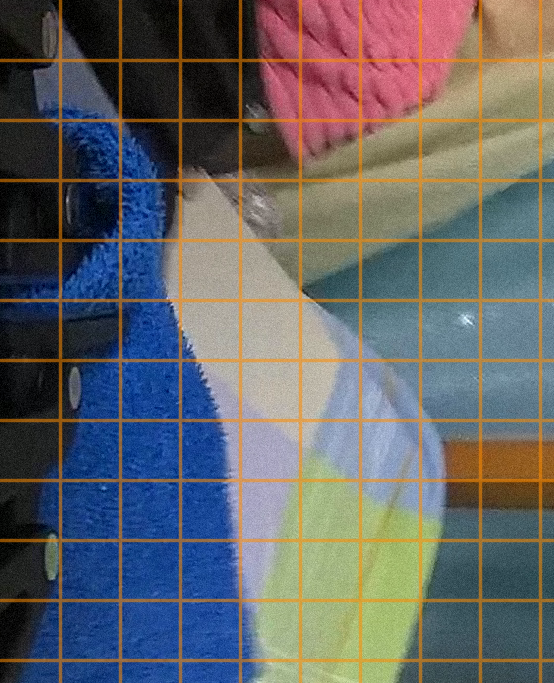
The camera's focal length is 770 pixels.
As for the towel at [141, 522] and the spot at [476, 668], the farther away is the spot at [476, 668].
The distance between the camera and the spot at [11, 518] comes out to 87 millimeters.
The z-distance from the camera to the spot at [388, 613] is 392 millimeters.
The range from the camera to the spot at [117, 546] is 144 millimeters.
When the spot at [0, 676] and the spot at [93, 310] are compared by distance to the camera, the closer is the spot at [0, 676].
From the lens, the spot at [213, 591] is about 168 millimeters away.
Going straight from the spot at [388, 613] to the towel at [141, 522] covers 283 millimeters.
